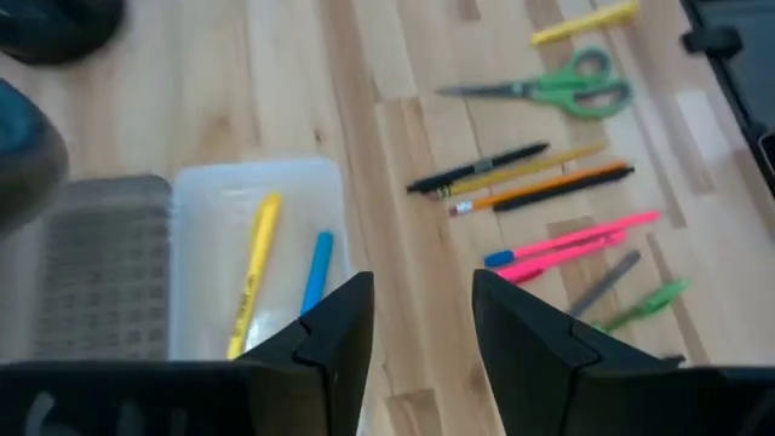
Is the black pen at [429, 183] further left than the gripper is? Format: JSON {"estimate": false}
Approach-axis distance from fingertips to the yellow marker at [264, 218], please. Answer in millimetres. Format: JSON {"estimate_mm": 213}
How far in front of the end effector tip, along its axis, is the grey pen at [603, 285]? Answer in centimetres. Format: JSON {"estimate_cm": 20.8}
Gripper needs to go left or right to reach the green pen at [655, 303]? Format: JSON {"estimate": "right"}
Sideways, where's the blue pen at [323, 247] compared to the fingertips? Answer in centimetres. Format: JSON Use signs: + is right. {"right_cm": -6.6}
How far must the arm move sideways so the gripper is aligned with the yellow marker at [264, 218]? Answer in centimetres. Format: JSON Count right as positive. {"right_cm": -11.6}
